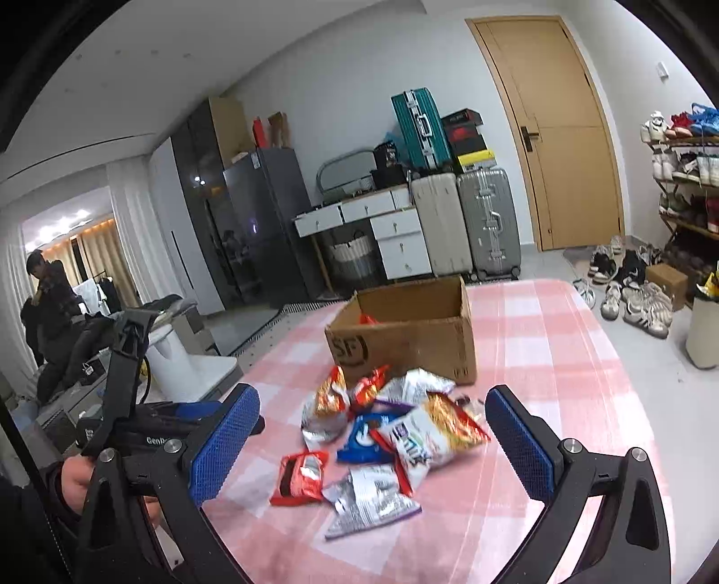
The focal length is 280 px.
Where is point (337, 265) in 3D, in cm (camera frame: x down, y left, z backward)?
(-40.2, 31.7, -246.0)

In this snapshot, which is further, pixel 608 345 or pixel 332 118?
pixel 332 118

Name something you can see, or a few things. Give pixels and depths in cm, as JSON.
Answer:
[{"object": "open brown cardboard box", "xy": [404, 332], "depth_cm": 37.2}]

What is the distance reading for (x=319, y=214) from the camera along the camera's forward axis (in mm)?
2219

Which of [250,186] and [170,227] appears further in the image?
[170,227]

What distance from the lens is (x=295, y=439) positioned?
37.6 centimetres

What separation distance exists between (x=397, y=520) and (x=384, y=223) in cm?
207.5

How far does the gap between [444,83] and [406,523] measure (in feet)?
8.958

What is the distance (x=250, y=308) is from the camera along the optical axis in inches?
121.82

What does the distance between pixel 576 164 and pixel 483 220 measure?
1194 millimetres

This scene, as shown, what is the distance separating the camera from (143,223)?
2.724 meters

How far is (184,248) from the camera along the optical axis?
302.5 centimetres

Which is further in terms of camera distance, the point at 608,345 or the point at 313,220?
the point at 313,220

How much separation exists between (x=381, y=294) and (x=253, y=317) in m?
2.671

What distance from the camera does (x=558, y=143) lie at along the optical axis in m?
1.652

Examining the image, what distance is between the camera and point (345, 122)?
2176 millimetres

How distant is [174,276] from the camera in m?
3.184

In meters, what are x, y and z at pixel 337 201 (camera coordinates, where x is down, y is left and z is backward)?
(-0.915, 0.291, -2.177)
